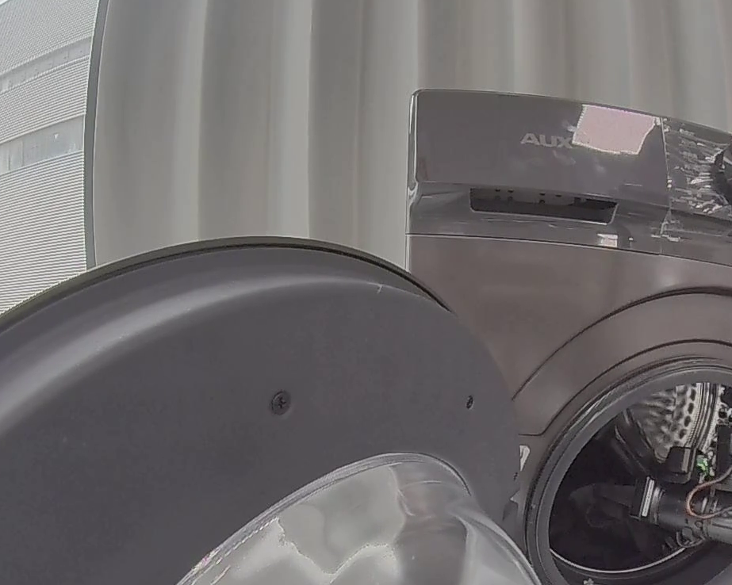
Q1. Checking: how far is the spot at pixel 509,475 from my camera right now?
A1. 27.8 centimeters

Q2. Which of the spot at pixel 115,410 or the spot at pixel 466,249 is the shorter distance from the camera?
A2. The spot at pixel 115,410

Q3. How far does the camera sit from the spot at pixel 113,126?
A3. 77.7 centimeters

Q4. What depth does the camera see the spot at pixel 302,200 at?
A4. 74.5 centimeters

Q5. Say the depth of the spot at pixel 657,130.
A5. 30.4 centimeters

